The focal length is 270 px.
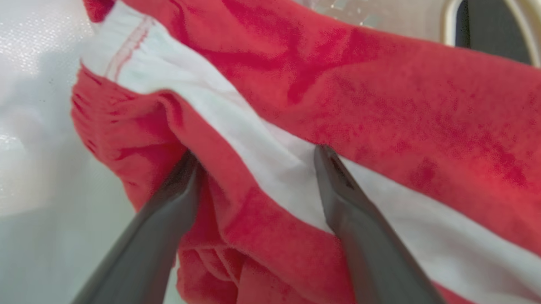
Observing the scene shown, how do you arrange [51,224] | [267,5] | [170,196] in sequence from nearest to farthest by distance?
[170,196] < [267,5] < [51,224]

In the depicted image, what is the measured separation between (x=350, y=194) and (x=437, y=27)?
8.5 centimetres

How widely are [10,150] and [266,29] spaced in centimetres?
12.6

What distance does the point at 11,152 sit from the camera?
4.47 inches

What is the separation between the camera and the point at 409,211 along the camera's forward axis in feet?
0.322

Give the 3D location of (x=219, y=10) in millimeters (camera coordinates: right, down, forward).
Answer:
(-18, -52, 95)

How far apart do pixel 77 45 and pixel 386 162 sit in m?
0.144

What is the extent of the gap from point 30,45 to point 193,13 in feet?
0.263

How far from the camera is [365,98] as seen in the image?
0.105 m

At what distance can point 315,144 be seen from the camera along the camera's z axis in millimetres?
107

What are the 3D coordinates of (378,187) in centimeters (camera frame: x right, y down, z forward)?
(4.0, 1.3, 10.3)

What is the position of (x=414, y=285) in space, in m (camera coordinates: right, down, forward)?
(0.031, 0.029, 0.061)

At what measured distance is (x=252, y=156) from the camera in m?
0.094

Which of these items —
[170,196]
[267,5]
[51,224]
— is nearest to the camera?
[170,196]

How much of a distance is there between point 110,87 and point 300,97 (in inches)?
2.67

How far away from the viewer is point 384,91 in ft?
0.340

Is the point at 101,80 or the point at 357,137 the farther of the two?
the point at 357,137

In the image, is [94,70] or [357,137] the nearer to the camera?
[94,70]

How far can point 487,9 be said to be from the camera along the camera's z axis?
27.3 cm

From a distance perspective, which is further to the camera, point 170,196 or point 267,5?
point 267,5

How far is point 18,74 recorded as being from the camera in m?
0.109

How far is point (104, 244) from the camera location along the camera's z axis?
0.137m

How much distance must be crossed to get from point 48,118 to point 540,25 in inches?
7.82
